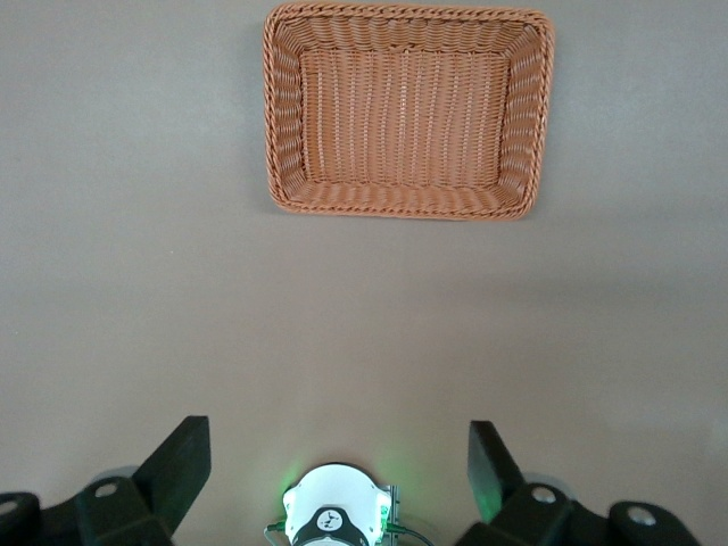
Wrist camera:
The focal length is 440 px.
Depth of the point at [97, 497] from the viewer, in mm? I'd say 101 mm.
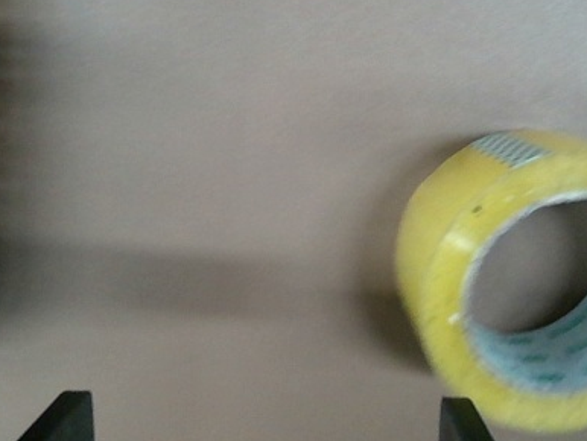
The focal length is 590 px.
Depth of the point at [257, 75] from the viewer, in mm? I'd say 231 mm.
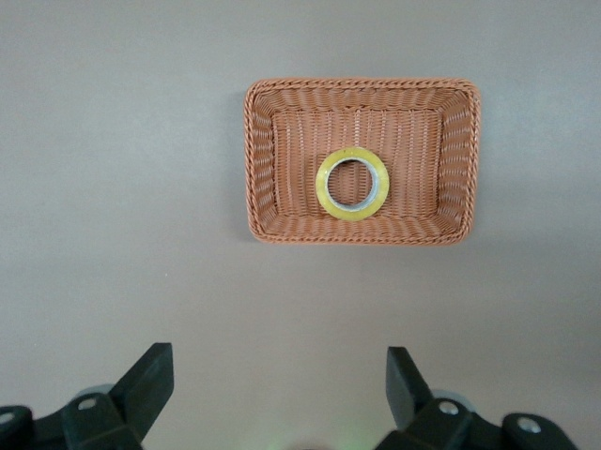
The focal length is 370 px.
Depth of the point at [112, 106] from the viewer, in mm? I'd say 601 mm.
